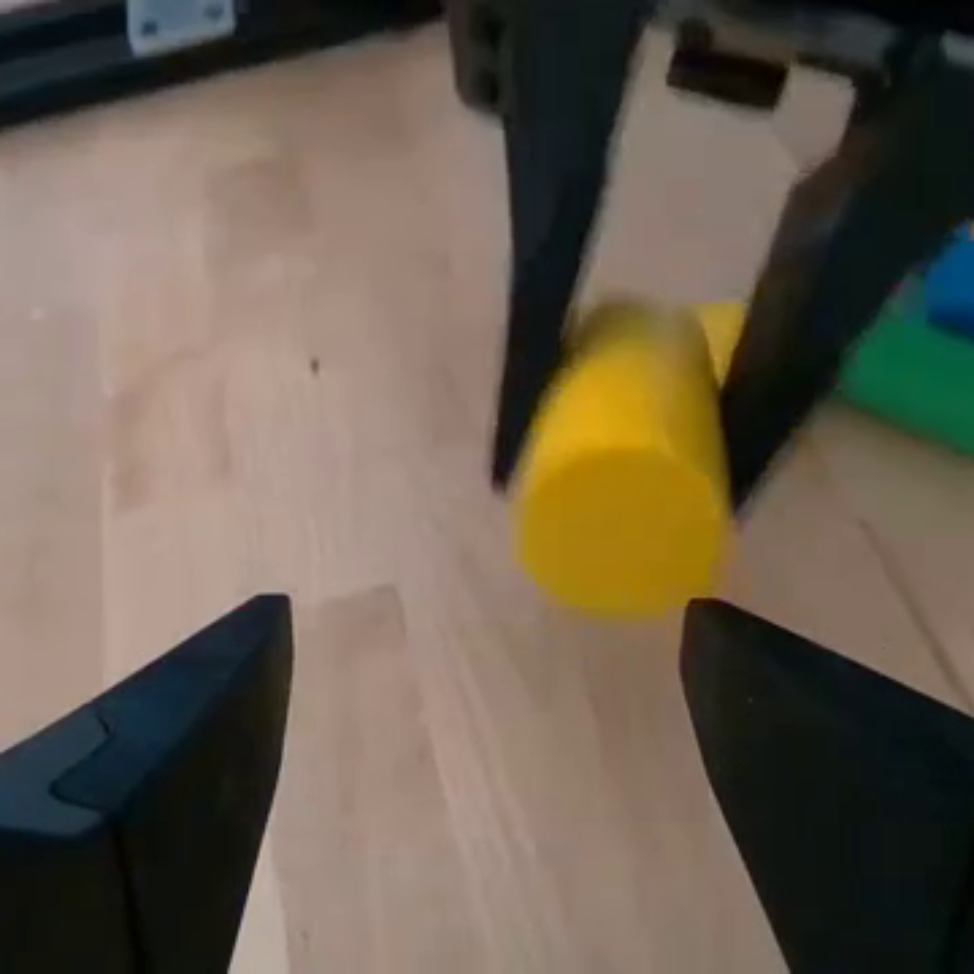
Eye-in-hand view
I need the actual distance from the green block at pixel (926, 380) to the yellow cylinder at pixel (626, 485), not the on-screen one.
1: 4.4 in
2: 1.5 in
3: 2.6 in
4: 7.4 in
4
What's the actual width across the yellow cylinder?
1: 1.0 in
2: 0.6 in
1
